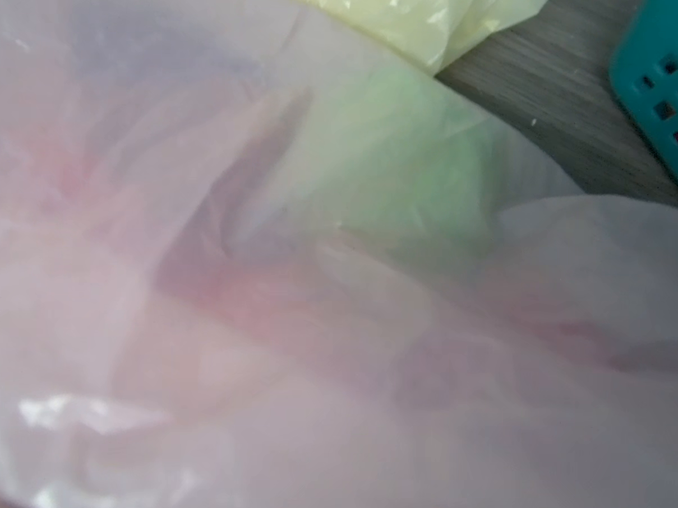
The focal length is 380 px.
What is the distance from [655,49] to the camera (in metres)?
0.136

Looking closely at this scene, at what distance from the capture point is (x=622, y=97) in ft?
0.509

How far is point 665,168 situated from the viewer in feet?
0.526

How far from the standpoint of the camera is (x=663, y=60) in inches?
5.42

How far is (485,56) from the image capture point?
16.2cm

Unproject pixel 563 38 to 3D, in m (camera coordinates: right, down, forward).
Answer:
(0.088, -0.081, 0.165)

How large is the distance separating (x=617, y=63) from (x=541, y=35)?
29mm

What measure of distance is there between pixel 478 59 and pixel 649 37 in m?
0.050

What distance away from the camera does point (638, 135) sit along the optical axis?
0.530ft

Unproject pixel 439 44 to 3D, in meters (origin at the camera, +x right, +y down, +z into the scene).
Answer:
(0.032, -0.065, 0.129)

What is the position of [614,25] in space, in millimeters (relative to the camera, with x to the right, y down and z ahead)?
(107, -85, 166)

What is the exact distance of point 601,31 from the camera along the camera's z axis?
0.544ft

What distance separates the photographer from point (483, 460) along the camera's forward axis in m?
0.075

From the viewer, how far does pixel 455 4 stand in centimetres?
12.5
